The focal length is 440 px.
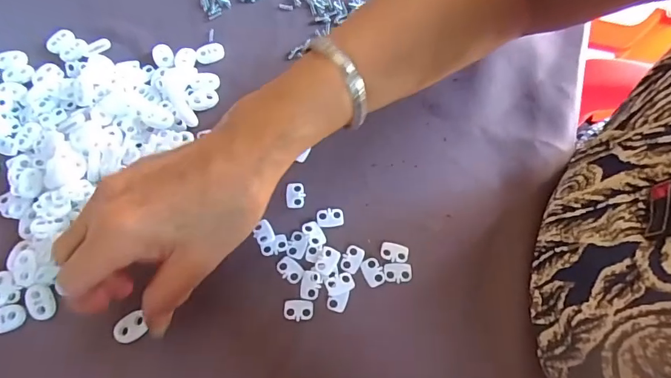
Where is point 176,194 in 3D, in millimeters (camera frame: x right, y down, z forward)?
(-80, 3, 222)

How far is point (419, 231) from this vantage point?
12.14 inches

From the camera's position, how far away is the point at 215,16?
373 millimetres

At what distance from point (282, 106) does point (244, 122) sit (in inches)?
0.88

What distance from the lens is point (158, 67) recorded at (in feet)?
1.132

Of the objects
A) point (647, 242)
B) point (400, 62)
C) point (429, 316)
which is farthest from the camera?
point (429, 316)

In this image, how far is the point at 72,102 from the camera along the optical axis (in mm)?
329

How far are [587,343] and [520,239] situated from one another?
0.312 feet

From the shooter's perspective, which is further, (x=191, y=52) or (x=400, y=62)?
(x=191, y=52)

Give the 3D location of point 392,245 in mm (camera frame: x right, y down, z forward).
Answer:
(39, 39, 303)

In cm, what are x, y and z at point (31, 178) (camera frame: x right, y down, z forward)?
(-20.8, -0.7, 30.1)

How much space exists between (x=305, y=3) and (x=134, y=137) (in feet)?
0.603

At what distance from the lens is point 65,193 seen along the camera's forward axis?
0.958ft

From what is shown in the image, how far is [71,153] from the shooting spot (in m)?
0.303

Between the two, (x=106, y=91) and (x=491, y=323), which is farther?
(x=106, y=91)

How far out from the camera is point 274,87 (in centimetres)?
25.0

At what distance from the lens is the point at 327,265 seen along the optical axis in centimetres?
29.4

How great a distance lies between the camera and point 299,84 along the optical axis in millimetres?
246

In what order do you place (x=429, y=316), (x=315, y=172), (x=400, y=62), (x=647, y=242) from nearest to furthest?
(x=647, y=242) < (x=400, y=62) < (x=429, y=316) < (x=315, y=172)

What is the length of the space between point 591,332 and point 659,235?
56mm

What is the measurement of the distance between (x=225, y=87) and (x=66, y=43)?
131 millimetres

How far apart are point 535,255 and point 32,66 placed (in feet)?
1.292

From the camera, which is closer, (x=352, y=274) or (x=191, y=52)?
(x=352, y=274)
